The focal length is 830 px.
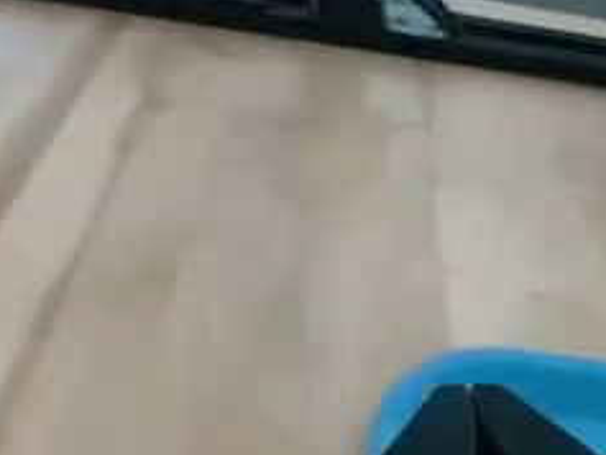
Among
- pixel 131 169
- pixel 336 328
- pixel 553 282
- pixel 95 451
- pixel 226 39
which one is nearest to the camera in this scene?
pixel 95 451

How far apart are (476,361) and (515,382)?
0.021 metres

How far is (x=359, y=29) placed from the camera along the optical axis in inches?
26.75

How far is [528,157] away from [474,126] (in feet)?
0.159

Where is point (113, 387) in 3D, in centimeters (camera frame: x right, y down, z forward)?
(-7.7, 6.6, 34.7)

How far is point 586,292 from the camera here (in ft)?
1.450

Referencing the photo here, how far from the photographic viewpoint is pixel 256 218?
1.519 feet

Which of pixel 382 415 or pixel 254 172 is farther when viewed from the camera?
pixel 254 172

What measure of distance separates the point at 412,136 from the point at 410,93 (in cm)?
7.2

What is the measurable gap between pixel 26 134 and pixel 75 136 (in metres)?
0.027

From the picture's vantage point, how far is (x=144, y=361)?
0.362 meters

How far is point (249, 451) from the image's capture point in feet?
1.069

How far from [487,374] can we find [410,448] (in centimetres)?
28.4

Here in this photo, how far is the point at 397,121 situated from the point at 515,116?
0.328 ft

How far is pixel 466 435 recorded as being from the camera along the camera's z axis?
8.5 centimetres

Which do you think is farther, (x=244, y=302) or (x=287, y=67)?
(x=287, y=67)

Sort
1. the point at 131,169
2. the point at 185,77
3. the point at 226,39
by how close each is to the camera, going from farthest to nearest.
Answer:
the point at 226,39 > the point at 185,77 > the point at 131,169

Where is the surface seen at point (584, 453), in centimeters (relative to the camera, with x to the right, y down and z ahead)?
(2.8, 2.3, 7.9)

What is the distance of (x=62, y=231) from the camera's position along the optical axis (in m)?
0.433

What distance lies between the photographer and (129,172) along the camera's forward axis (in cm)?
48.7

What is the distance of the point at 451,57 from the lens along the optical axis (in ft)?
2.233

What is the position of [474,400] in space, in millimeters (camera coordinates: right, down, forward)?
(21, 21, 98)

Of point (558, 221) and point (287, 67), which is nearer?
point (558, 221)
